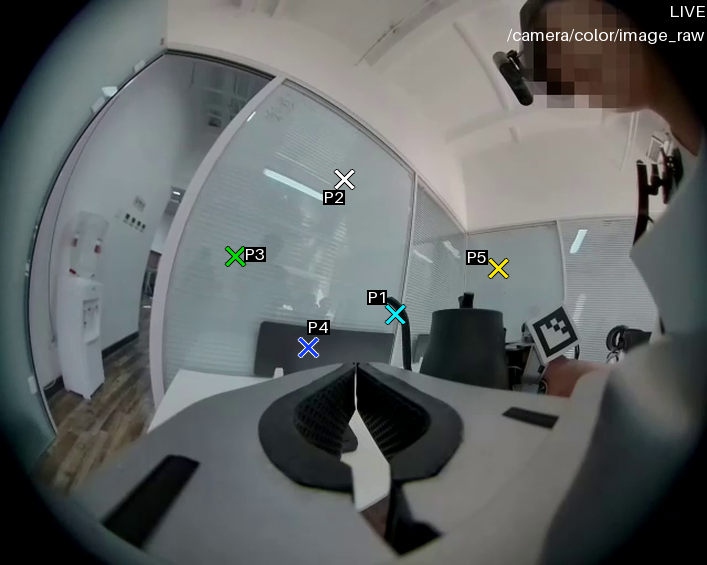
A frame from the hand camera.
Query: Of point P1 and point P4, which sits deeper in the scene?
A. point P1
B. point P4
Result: A.
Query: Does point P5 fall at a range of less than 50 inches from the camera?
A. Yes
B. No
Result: B.
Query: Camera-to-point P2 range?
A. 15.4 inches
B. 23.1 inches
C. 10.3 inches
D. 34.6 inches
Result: D.
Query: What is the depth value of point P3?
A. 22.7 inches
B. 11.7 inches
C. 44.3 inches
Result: A.
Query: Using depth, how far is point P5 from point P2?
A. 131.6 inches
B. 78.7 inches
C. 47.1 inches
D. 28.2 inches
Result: B.
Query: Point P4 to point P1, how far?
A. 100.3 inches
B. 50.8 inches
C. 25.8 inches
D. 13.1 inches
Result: C.
